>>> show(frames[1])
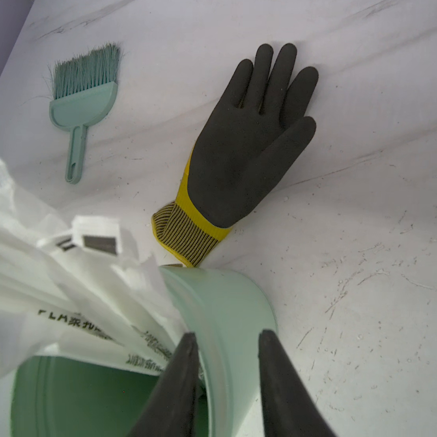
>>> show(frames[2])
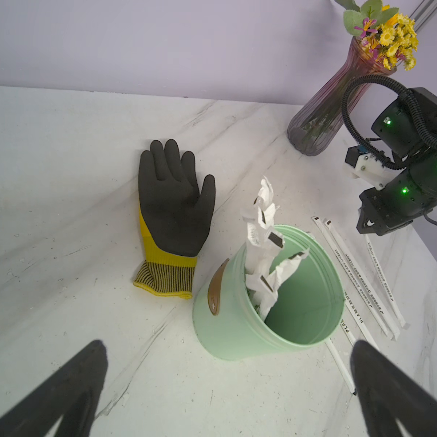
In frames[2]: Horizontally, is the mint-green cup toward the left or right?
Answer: right
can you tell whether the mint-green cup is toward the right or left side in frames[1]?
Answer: left
